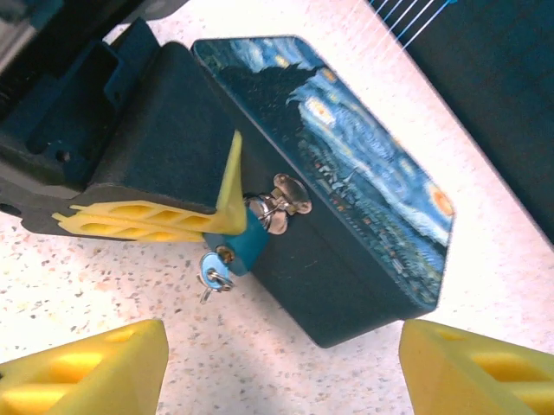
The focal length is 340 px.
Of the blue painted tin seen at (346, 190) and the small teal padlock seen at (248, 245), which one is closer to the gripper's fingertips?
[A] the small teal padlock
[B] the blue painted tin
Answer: A
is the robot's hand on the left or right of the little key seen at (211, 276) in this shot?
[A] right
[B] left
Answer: A
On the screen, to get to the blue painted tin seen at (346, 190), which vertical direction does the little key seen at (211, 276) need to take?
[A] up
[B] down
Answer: A
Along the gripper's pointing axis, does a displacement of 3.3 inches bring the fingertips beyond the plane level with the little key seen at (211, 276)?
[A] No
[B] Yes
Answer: B
